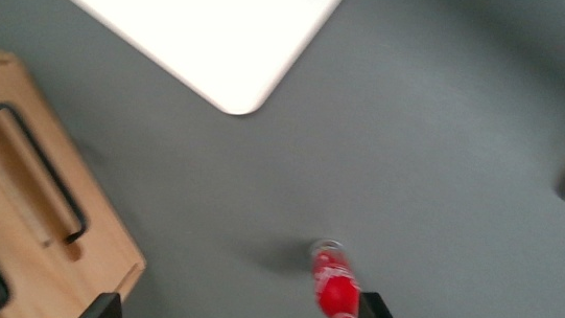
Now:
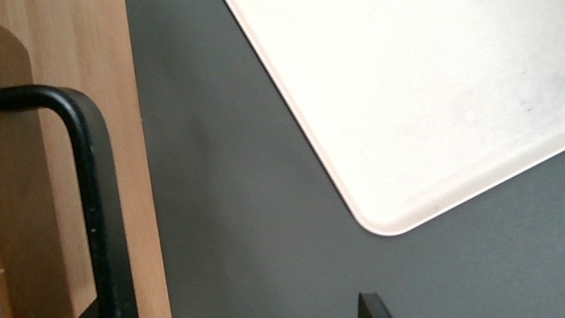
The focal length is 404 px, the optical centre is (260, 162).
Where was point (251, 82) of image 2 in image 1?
[104, 49]
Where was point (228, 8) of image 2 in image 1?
[65, 5]
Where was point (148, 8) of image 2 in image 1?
[10, 27]
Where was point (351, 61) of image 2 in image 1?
[162, 7]
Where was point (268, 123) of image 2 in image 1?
[129, 73]
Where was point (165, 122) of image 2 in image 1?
[60, 103]
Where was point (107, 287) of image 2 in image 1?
moved
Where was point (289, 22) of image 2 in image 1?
out of view
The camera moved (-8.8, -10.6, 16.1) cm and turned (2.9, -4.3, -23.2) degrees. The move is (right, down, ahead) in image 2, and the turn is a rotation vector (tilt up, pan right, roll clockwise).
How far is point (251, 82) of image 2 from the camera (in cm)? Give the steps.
Same point in image 1: (104, 49)
Lens distortion: small
Corrected for the turn = (104, 49) rotated by (-2.9, 4.3, 23.2) degrees = (190, 28)
Disparity in x = 190 − 251 = -61 px
Pixels from centre = 190 − 260 = -70 px
Depth = (focal length × move right − pixels from centre × move ahead) ÷ disparity = (404 × (-8.8) − (-70) × 16.1) ÷ (-61) = (-3555.2 − (-1127)) ÷ (-61) = -2428.2 ÷ (-61) = 39.8 cm
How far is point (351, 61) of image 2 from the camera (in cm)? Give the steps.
Same point in image 1: (162, 7)
Lens distortion: small
Corrected for the turn = (162, 7) rotated by (-2.9, 4.3, 23.2) degrees = (257, 12)
Disparity in x = 257 − 351 = -94 px
Pixels from centre = 257 − 260 = -3 px
Depth = (focal length × move right − pixels from centre × move ahead) ÷ disparity = (404 × (-8.8) − (-3) × 16.1) ÷ (-94) = (-3555.2 − (-48.3)) ÷ (-94) = -3506.9 ÷ (-94) = 37.3 cm
